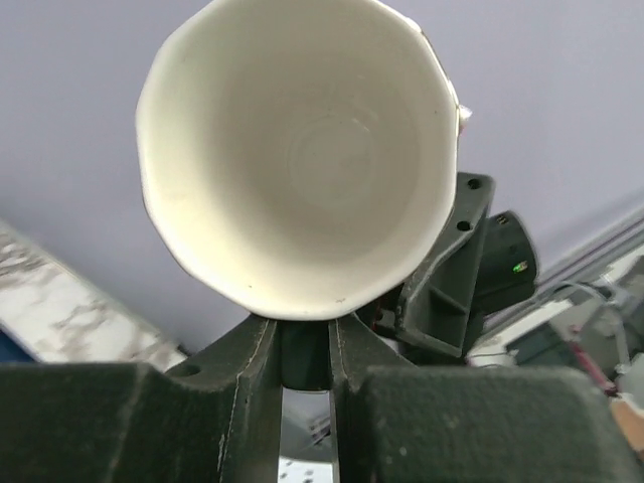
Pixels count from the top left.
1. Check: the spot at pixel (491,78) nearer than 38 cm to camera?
no
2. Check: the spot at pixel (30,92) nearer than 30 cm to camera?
no
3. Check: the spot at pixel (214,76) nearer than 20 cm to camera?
yes
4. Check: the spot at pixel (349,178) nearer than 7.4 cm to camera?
no
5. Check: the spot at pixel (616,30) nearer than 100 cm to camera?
yes
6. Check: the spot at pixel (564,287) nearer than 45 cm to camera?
no
